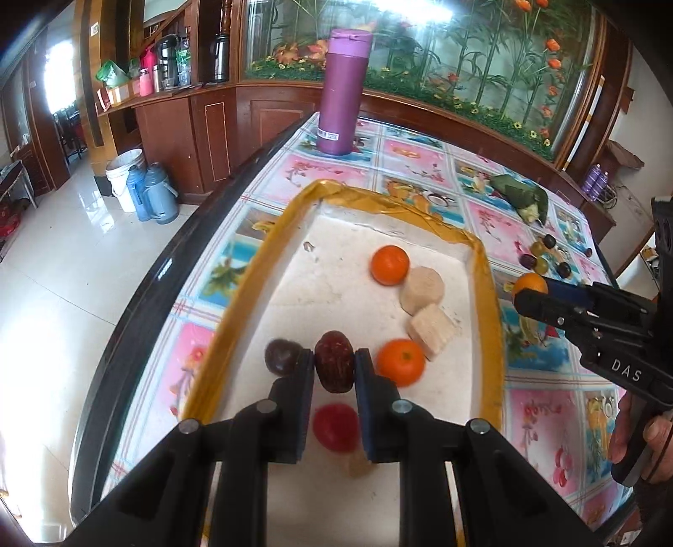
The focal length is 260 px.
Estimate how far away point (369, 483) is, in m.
0.13
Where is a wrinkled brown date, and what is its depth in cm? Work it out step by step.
Location: (335, 359)
Edges: (332, 330), (337, 393)
Apparent size = sqrt((337 - 332)**2 + (393 - 330)**2) = 63 px
Physical size ~ 3.0 cm
Depth = focal length * physical size / apparent size = 260 * 3.0 / 63 = 12.4 cm
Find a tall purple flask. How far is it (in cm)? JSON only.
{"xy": [330, 130], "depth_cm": 35.1}
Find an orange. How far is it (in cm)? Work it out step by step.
Location: (389, 266)
Edges: (383, 284), (395, 246)
Apparent size = sqrt((395 - 383)**2 + (284 - 246)**2) = 40 px
Physical size ~ 3.5 cm
Depth = focal length * physical size / apparent size = 260 * 3.5 / 40 = 22.8 cm
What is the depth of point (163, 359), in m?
0.16
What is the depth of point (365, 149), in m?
0.41
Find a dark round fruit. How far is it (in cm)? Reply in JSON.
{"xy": [281, 354], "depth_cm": 15.9}
